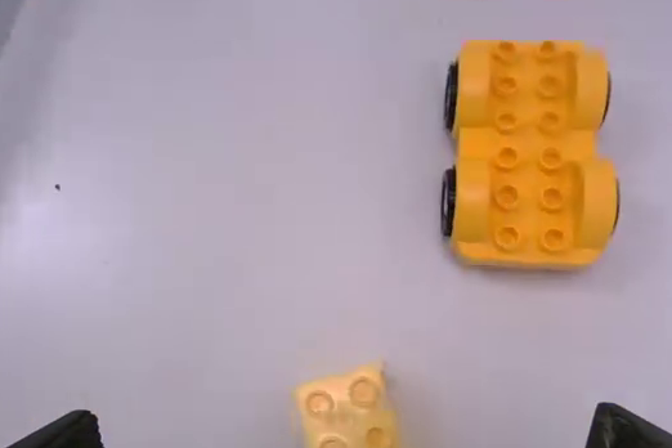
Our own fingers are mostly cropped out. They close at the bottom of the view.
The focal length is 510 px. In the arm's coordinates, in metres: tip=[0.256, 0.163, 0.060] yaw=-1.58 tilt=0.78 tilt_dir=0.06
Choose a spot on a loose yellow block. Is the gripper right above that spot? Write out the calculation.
Loose yellow block: at (355, 439)
Spot straight below the gripper: (360, 431)
Offset right in the image ~ -0.002 m
Offset up in the image ~ -0.002 m
Image right, in the arm's axes = (cos(yaw), sin(yaw)) = (cos(-1.58), sin(-1.58)) = (-0.009, -1.000)
Image up, in the arm's axes = (-sin(yaw), cos(yaw)) = (1.000, -0.009)
Move = offset right * image right + offset up * image up = -0.002 * (-0.009, -1.000) + (-0.002) * (1.000, -0.009) = (-0.002, 0.002) m
Goal = tip + move = (0.256, 0.163) + (-0.002, 0.002) = (0.254, 0.165) m
Distance to move = sqrt((-0.002)**2 + 0.002**2) = 0.003 m
Lined up (within 0.02 m)? 0.003 < 0.02, so yes
